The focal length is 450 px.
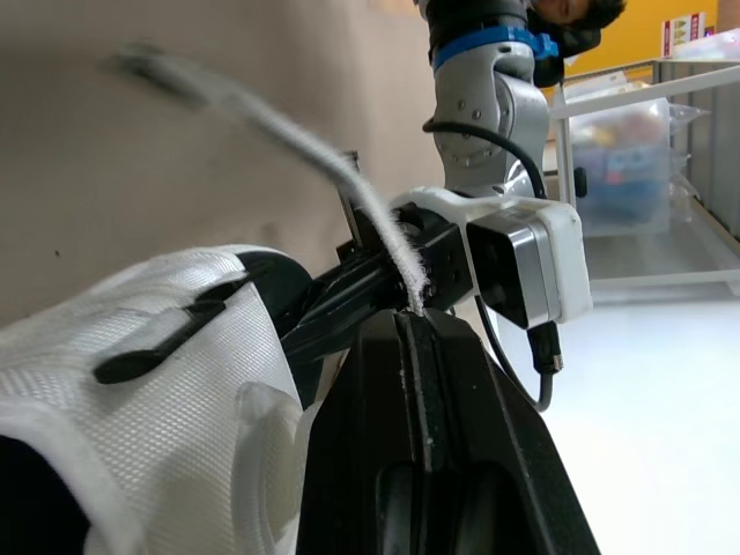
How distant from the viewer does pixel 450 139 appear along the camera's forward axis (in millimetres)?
264

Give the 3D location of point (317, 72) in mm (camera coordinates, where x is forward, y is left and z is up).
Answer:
(285, 34, 131)

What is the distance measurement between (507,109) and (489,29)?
0.146 ft

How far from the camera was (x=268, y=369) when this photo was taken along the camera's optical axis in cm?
12.3

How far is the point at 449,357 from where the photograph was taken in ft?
0.23

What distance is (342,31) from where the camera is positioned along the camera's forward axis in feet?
1.05

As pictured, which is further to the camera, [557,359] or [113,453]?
[557,359]

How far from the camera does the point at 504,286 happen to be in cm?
17.3

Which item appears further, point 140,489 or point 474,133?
point 474,133

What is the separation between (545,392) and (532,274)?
0.07 meters

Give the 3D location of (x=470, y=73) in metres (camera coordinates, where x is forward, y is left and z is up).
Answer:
(0.249, -0.054, 0.114)

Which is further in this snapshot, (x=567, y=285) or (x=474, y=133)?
(x=474, y=133)

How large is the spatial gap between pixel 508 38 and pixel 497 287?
0.482ft

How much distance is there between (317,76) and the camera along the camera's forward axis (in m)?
0.28

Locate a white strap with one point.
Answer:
(290, 137)

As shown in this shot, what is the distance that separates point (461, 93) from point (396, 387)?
0.751ft

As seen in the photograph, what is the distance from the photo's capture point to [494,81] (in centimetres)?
24.3

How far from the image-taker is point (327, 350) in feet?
0.57
